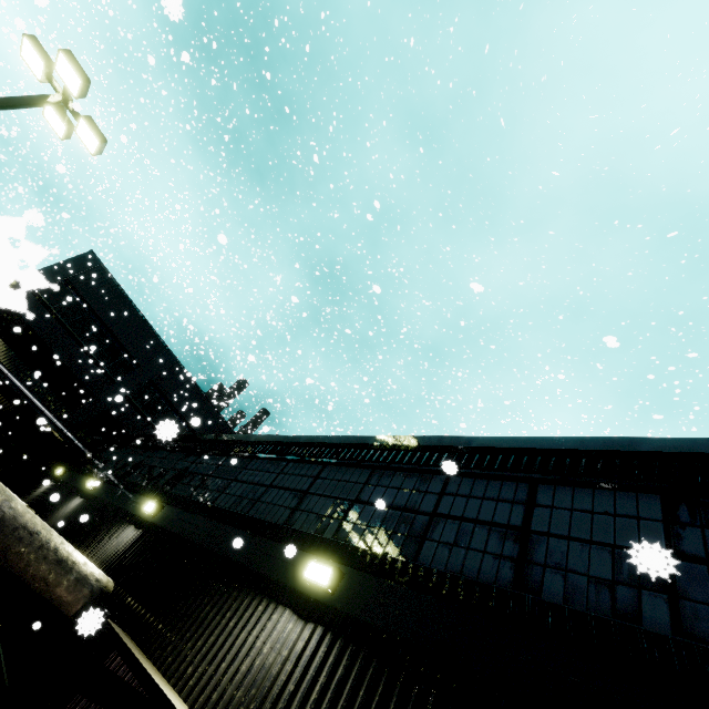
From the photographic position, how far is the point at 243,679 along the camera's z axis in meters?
4.02

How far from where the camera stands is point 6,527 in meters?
5.70

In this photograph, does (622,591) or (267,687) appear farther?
(267,687)

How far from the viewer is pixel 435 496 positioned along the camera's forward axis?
16.6ft

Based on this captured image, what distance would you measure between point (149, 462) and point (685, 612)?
13.8m

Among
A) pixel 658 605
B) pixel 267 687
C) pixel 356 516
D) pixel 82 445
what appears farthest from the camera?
pixel 82 445

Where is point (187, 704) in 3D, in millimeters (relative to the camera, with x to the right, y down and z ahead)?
(-1924, 4032, 4090)

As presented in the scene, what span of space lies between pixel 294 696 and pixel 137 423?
82.2ft

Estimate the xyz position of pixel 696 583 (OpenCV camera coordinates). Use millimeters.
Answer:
(2871, 1922, 2979)

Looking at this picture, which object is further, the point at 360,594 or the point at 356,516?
the point at 356,516

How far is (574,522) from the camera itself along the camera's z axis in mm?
3863

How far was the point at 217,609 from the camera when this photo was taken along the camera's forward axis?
199 inches

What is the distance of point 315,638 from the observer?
4016 millimetres

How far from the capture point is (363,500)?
571 cm

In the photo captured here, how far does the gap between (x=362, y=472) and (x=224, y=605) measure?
279 centimetres

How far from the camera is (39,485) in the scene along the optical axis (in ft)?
55.2

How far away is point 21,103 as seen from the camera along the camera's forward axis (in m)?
8.02

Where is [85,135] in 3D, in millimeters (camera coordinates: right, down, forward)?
(-6797, -5535, 8969)

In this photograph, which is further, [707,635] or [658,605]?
[658,605]

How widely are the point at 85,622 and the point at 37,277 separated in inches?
108

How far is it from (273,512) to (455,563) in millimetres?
3699

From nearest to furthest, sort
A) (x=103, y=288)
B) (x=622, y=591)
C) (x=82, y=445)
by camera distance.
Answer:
(x=622, y=591) → (x=82, y=445) → (x=103, y=288)

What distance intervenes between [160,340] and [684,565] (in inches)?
1134
